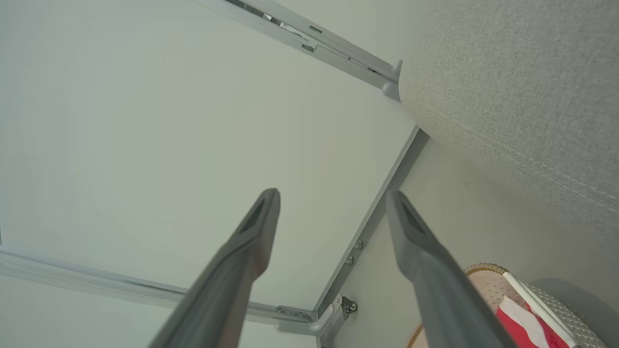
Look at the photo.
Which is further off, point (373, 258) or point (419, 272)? That would be point (373, 258).
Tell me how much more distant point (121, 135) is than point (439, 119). By about 455 mm.
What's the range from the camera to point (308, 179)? Around 922 mm.
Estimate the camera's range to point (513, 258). Approximately 509 mm.
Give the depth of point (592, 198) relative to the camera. Estimated at 166 mm.
